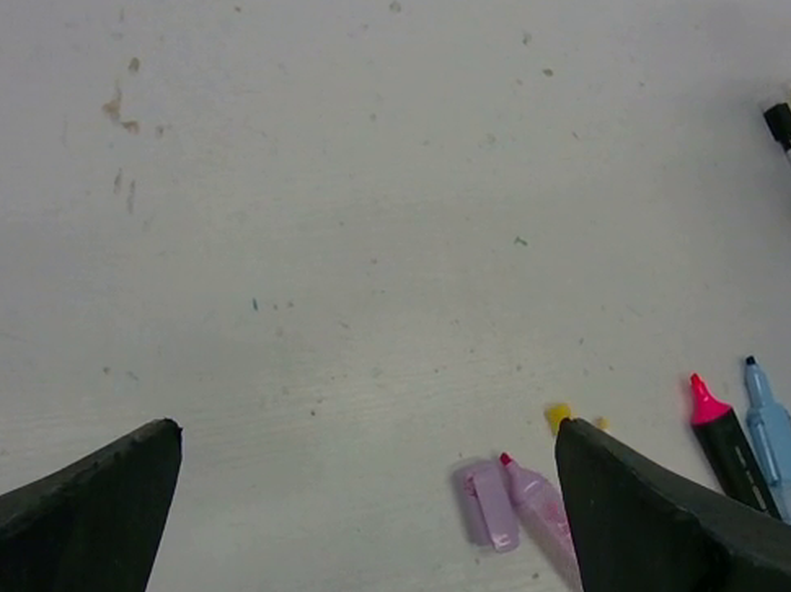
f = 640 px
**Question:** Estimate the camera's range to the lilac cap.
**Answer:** ~31.7 centimeters.

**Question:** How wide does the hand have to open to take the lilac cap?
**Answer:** ~2.4 centimeters.

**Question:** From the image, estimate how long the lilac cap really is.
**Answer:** ~4.4 centimeters.

